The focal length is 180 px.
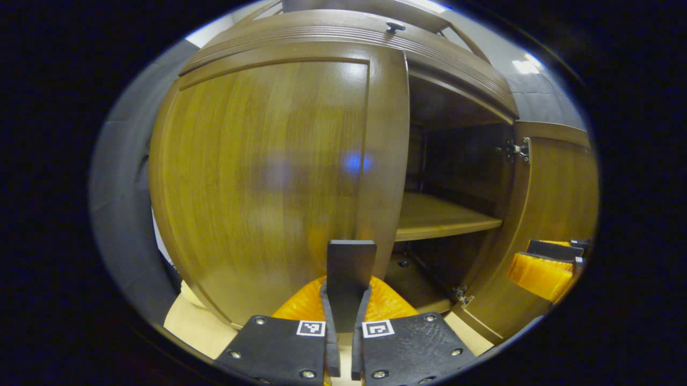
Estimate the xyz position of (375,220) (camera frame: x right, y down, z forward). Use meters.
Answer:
(0.030, 0.026, 0.156)

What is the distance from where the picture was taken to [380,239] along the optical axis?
0.522 feet

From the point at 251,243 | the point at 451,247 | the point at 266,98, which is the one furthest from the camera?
the point at 451,247

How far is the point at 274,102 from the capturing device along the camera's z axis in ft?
0.417

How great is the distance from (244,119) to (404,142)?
0.497 feet

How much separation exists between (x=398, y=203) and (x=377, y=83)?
13.2 centimetres

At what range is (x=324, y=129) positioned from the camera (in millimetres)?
137

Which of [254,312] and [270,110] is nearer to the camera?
[270,110]

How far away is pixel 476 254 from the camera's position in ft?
0.940

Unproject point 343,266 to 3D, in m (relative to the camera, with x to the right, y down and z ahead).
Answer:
(0.001, 0.061, 0.120)

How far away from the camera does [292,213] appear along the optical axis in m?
0.150

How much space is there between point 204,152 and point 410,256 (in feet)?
2.329

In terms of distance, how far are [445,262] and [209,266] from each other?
0.549 meters

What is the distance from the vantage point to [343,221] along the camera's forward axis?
0.506 ft

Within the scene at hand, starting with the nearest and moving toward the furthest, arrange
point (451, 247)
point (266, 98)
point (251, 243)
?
point (266, 98), point (251, 243), point (451, 247)

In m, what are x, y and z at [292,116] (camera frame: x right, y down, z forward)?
(-0.044, -0.080, 0.132)

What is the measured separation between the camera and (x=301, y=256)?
15.9cm

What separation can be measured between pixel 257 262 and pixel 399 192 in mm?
167

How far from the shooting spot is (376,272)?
16.2cm

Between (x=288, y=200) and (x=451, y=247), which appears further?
(x=451, y=247)

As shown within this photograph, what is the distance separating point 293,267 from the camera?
0.525 feet

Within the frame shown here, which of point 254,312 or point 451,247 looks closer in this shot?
point 254,312

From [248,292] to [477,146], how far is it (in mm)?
529
